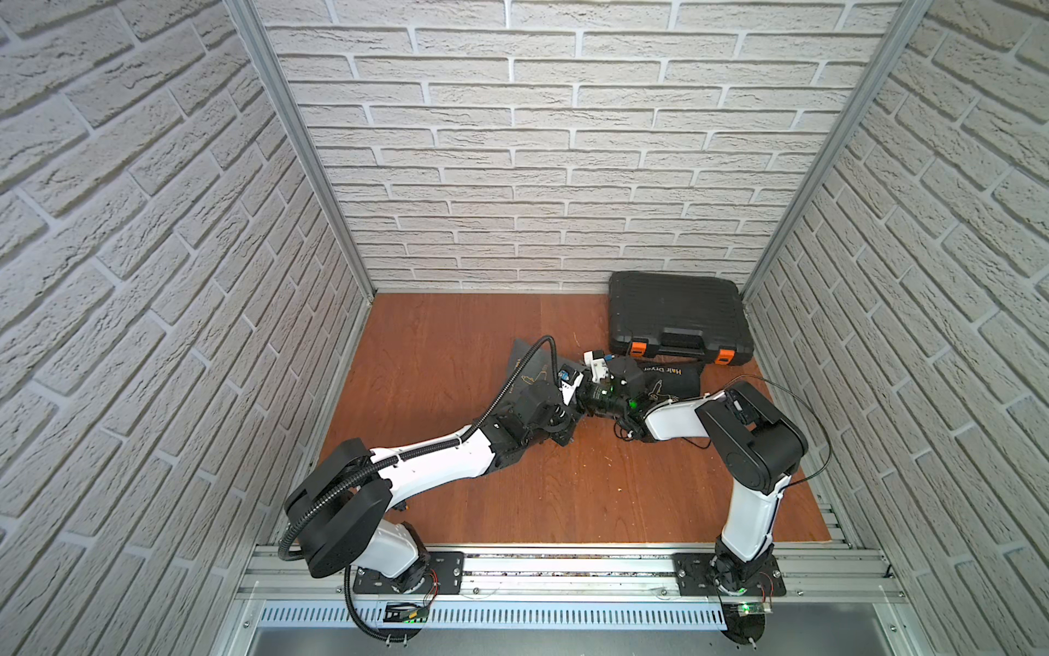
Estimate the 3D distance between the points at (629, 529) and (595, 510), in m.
0.076
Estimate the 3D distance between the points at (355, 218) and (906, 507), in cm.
136.9
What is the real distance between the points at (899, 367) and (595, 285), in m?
0.738
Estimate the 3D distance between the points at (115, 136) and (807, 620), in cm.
129.9
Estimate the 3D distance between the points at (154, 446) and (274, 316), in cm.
31.9
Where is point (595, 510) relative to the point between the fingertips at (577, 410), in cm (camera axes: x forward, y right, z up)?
-0.5, 3.6, -21.0
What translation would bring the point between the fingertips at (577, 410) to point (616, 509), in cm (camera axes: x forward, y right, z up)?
-0.7, 8.1, -20.8
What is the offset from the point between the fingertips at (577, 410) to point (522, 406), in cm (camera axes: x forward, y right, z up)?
-20.1, -10.8, 4.5
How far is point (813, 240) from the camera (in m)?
0.975
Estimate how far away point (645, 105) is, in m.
0.846
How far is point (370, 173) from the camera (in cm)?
96.8
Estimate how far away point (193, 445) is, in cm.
63.0
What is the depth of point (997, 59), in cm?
58.0
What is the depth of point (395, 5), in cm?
71.4
